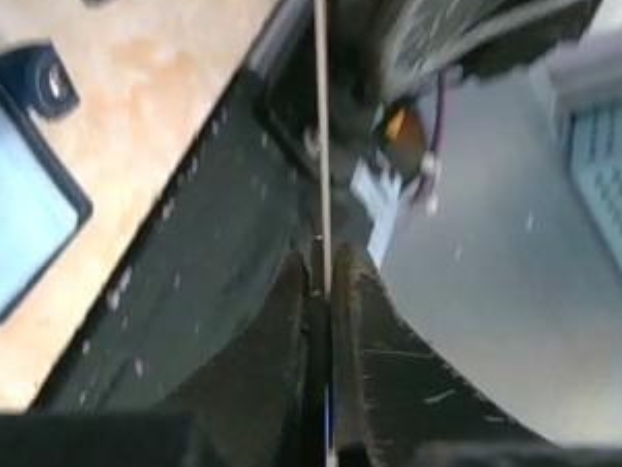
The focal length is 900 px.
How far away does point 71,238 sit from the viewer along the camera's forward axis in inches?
11.74

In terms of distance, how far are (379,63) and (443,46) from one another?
0.71 inches

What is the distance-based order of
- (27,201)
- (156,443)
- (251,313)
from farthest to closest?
(251,313) → (27,201) → (156,443)

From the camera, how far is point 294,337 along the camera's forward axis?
10.2 centimetres

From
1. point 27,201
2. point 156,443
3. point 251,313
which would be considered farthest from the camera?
point 251,313

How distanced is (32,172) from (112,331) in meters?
0.06

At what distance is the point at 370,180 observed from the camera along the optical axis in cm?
48.5

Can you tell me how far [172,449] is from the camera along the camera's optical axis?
1.39 inches

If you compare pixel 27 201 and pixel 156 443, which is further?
pixel 27 201

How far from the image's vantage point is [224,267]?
373 mm

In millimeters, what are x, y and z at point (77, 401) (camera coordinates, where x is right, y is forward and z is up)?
(-76, 298, -54)

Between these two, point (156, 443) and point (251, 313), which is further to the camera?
point (251, 313)

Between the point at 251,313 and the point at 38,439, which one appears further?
the point at 251,313

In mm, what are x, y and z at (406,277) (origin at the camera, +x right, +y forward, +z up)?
(53, 498, -24)

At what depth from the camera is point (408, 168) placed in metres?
0.52

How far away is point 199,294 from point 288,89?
0.411 feet

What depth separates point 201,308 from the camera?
35.6 centimetres

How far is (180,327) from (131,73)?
102 millimetres

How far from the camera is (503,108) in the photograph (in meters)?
0.69

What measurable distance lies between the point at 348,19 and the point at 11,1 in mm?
197

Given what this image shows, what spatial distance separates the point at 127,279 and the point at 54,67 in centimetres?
8.8

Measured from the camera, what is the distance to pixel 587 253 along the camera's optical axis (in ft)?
2.56

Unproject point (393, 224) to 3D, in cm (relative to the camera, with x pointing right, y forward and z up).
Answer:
(4.6, 49.9, 0.6)
